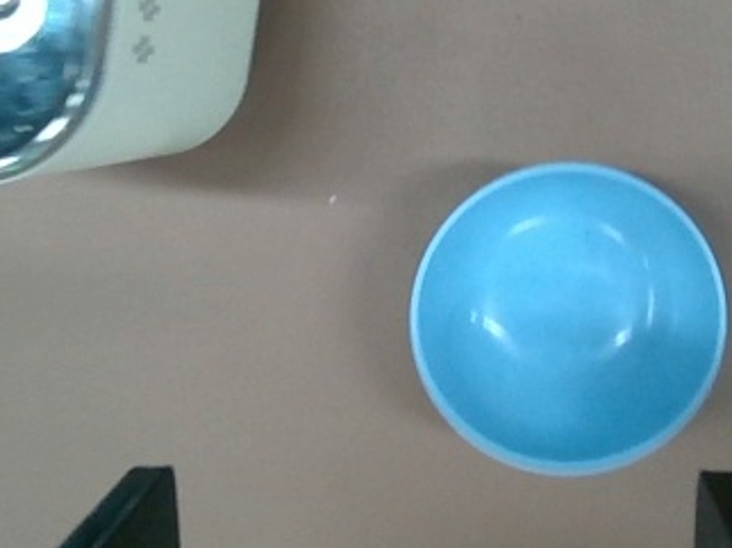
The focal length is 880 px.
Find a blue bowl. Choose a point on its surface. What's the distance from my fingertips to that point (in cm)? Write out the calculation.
Where the fingertips would meet: at (436, 522), depth ≈ 16.4 cm
Blue bowl: at (567, 317), depth ≈ 42.0 cm
Forward = object depth − fingertip depth = 42.0 − 16.4 = 25.6 cm
Right of the fingertips ≈ 4.6 cm
Down from the fingertips ≈ -0.1 cm
Total distance = √(forward² + right² + down²) = √(25.6² + 4.6² + (-0.1)²) = 26.0 cm
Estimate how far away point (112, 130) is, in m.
0.284
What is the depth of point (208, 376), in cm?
43.8
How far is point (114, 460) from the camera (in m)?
0.442
